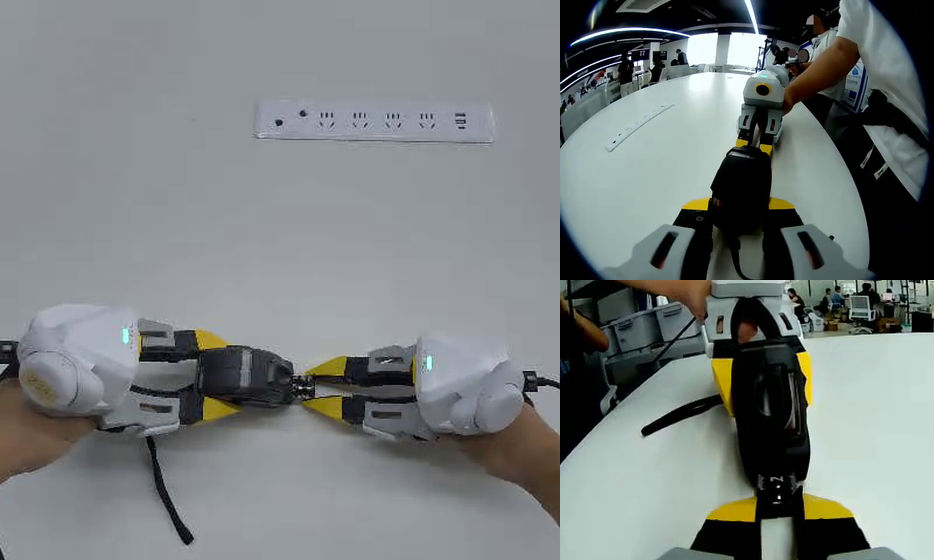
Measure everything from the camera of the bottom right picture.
how far away is the case @ (772, 406) from the spot at (776, 335)
a) 109 mm
b) 68 mm
c) 173 mm
d) 43 mm
a
Which lies at a shorter distance from the camera: the case @ (772, 406) or the spot at (673, 455)?
a) the case @ (772, 406)
b) the spot at (673, 455)
a
Would you say the spot at (776, 335) sits under 150 mm away from the camera?
a) Yes
b) No
b
Not the pixel distance, the real one: how far is the spot at (906, 338) from the spot at (916, 542)?
a) 300 mm
b) 578 mm
b
Which object, the spot at (916, 542) or the spot at (635, 431), has more distance to the camera?
a) the spot at (916, 542)
b) the spot at (635, 431)
b
What depth would a depth sensor at the camera report for the spot at (906, 338)?
a) 797 mm
b) 452 mm
b
The spot at (611, 414) is less than 100 mm from camera, true?
a) Yes
b) No
b
